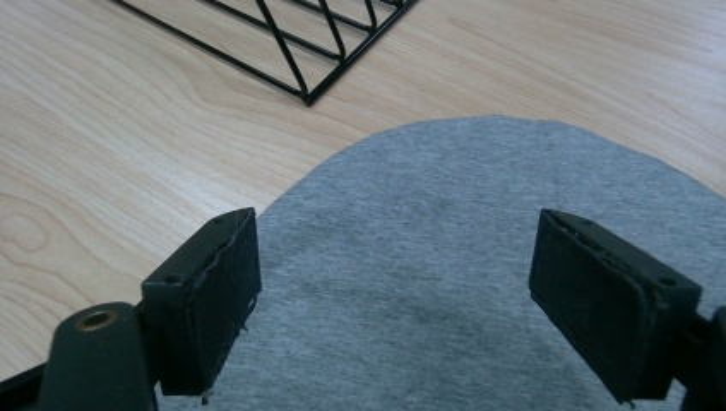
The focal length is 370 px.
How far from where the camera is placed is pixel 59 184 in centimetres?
16.3

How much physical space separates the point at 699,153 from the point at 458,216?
0.129 metres

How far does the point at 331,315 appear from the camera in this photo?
13.2cm

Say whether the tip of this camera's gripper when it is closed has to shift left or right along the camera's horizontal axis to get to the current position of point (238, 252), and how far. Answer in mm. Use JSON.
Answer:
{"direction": "left", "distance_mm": 36}

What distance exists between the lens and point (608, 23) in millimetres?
226

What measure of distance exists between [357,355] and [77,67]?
210mm

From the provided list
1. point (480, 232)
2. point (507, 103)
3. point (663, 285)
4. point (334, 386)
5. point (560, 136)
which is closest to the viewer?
point (663, 285)

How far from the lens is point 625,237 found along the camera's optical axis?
14.7 centimetres

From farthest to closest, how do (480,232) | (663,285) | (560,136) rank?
(560,136)
(480,232)
(663,285)

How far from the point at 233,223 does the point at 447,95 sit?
14.4cm

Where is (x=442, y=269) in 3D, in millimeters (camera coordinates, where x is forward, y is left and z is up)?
(141, -31, -25)

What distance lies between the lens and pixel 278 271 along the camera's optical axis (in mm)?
139

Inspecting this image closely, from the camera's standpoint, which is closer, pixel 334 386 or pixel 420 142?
pixel 334 386

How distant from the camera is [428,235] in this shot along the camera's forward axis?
14.8 cm

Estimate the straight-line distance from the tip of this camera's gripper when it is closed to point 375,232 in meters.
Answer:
0.036

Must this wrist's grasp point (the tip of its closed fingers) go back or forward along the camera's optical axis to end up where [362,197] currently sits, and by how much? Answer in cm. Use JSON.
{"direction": "forward", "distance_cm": 4.1}

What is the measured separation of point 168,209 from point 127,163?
3.5 centimetres

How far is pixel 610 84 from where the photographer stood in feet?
0.654

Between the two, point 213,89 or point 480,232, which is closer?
point 480,232

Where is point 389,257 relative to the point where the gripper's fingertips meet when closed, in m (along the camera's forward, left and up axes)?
(0.031, -0.002, -0.014)

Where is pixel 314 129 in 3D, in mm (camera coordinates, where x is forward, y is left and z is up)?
(180, 23, 37)

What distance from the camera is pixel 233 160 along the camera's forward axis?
0.559 feet

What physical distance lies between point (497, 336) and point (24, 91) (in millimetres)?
251

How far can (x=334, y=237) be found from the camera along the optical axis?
0.478 feet

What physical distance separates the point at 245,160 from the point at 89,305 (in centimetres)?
8.2

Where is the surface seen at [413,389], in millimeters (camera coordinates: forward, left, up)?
(122, -17, -61)

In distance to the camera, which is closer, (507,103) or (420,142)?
(420,142)
